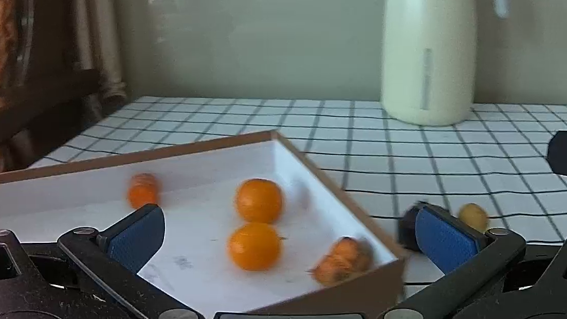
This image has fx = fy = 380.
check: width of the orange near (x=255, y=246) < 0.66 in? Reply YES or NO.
NO.

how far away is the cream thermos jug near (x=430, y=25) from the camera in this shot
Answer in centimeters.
45.1 cm.

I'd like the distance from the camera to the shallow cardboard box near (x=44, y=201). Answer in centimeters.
30.0 cm.

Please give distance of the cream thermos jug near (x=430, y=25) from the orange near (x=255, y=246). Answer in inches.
13.9 in.

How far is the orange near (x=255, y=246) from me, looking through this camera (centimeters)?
23.7 cm.

